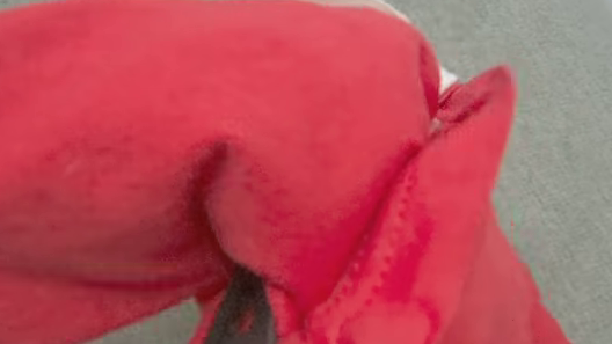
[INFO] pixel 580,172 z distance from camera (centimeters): 27.5
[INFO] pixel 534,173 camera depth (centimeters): 26.7
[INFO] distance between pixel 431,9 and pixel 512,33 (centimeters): 4.8
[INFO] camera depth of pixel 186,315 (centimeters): 19.9
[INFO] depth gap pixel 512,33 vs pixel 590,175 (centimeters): 4.2
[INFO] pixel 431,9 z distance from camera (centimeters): 31.0
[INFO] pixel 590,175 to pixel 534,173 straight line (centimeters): 3.2
